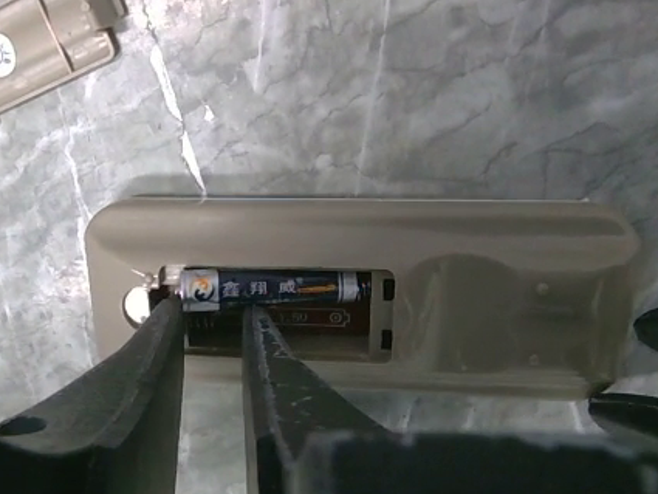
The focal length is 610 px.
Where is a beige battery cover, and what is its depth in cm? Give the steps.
Position in the image: (47, 36)
Edge pixels: (1, 5), (44, 92)
Span in the image = sqrt((44 - 1)^2 + (92 - 5)^2) = 97 px
Actual span ≈ 2.4 cm
Depth = focal length * actual span / span in the image = 610 * 2.4 / 97 = 15.1 cm
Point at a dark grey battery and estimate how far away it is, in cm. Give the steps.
Position in the image: (208, 288)
Edge pixels: (180, 289), (369, 289)
Span in the image = 369 - 180 = 189 px
Actual span ≈ 4.5 cm
Depth = focal length * actual span / span in the image = 610 * 4.5 / 189 = 14.5 cm
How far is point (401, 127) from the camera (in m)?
0.149
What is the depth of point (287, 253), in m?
0.143
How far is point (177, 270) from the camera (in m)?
0.149
